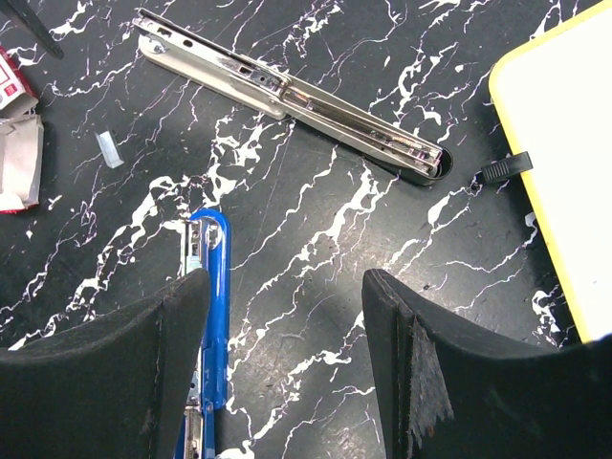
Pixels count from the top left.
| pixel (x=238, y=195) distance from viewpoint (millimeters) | 310 |
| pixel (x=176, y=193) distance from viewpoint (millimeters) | 315 |
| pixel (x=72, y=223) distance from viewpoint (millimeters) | 319 |
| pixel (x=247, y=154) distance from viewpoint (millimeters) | 314 |
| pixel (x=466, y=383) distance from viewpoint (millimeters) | 61 |
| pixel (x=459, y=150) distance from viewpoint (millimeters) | 299 |
